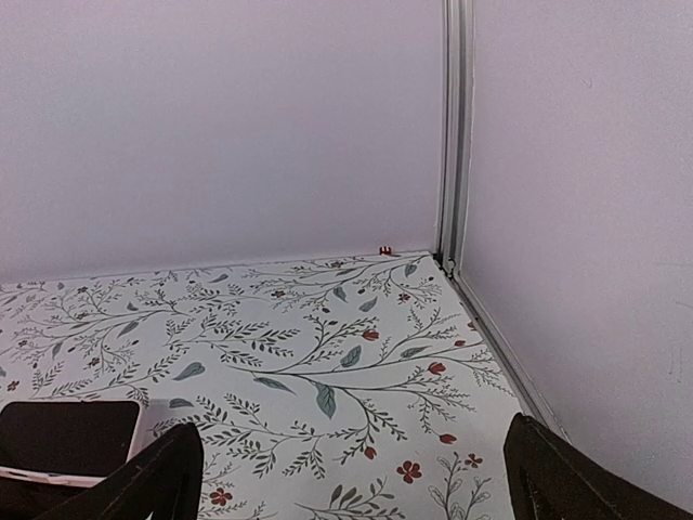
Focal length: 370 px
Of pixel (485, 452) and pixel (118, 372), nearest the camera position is pixel (485, 452).
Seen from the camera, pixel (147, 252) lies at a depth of 48.6 cm.
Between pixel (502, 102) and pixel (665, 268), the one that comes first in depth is pixel (665, 268).
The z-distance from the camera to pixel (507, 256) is 37.7 cm.
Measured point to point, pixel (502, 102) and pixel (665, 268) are 25.3 cm apart.
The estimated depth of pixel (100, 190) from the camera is 43.6 cm.
